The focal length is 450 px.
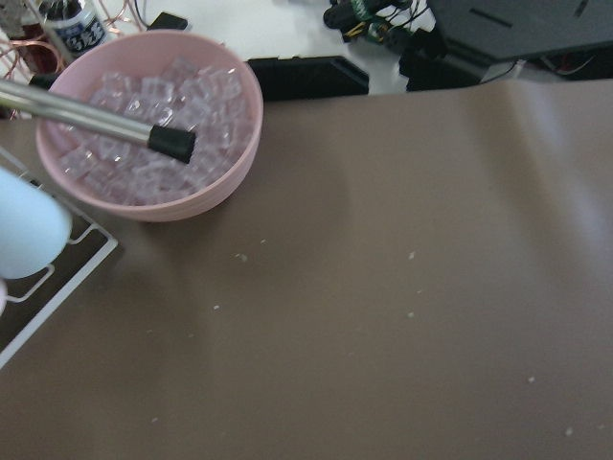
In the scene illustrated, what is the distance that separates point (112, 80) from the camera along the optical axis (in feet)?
1.500

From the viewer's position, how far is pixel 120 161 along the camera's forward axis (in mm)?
436

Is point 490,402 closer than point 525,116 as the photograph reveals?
Yes

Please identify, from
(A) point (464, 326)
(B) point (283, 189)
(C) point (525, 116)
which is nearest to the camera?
(A) point (464, 326)

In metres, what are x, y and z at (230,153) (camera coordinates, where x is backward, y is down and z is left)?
(-0.435, -0.077, 0.075)

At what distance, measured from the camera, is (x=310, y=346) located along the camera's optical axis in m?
0.406

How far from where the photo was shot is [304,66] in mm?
495

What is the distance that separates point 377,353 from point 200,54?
343 millimetres

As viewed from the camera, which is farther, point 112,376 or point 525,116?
point 525,116

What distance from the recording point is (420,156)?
48.9 cm

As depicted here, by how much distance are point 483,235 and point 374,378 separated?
18.1 cm

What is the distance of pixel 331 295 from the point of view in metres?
0.425

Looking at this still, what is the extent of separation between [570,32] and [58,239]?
619 millimetres

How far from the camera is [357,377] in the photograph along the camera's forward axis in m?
0.393

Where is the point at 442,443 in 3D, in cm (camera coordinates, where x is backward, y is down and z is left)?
(-37.0, 17.5, -11.2)

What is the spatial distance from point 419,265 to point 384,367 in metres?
0.104

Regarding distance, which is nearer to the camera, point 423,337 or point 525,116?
point 423,337

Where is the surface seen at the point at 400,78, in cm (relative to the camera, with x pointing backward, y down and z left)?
(-65.7, -22.8, -13.8)

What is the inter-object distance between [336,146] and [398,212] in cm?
10.4

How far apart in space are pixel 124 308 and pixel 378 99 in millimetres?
360

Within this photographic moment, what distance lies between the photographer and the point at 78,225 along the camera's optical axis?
459mm

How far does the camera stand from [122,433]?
0.379 metres

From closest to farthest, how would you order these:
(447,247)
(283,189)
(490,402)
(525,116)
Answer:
1. (490,402)
2. (447,247)
3. (283,189)
4. (525,116)
